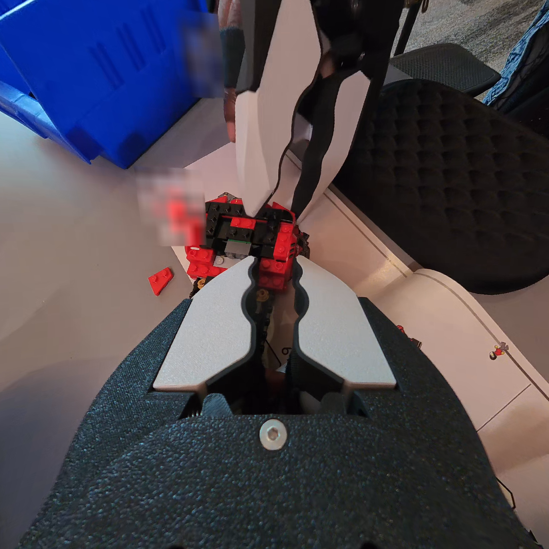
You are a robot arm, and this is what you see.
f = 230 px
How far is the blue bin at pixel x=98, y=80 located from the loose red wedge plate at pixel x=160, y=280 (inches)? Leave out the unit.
5.6
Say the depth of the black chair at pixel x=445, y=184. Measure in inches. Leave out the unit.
6.1
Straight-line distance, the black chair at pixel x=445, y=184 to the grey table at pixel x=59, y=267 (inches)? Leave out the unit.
11.5
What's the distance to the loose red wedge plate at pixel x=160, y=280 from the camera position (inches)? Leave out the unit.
6.6
